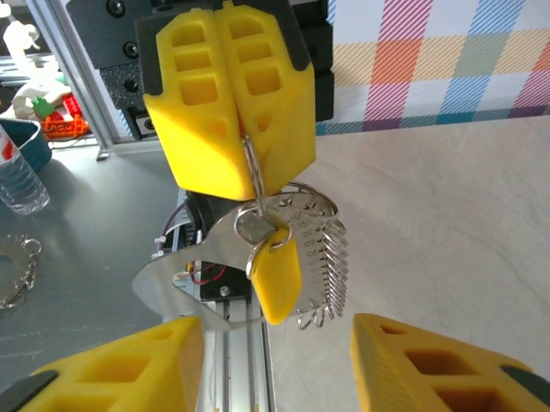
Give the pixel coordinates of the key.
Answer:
[277, 275]

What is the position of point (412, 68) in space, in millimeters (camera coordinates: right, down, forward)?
(287, -281, 677)

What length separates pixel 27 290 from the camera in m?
0.478

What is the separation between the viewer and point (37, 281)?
487mm

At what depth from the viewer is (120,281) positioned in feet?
1.594

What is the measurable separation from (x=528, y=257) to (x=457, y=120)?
0.414 m

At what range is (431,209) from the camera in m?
0.552

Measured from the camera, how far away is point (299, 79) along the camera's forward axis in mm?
95

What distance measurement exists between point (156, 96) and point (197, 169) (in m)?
0.023

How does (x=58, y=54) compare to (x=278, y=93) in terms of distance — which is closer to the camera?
(x=278, y=93)

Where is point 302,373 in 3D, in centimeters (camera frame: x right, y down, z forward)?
(3.6, 19.4, 39.0)

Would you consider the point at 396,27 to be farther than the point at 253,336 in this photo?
Yes

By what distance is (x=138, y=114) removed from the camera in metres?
0.153

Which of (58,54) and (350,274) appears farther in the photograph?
(58,54)

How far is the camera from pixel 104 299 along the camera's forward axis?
46.5 cm

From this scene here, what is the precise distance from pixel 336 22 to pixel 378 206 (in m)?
0.336

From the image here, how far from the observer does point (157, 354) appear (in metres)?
0.070

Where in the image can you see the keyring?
(331, 245)

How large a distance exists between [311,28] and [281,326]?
36.5 centimetres
